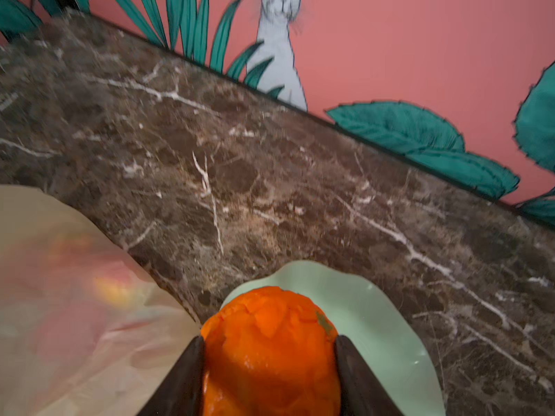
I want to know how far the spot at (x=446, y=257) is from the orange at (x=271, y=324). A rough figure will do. 36 centimetres
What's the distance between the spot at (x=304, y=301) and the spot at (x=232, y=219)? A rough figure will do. 25 centimetres
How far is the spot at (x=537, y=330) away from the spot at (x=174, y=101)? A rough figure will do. 63 centimetres
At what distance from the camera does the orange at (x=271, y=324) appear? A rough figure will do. 8 centimetres
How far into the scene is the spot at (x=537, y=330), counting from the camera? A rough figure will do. 32 centimetres
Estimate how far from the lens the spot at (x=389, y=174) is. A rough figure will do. 40 centimetres
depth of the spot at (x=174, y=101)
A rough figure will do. 42 centimetres
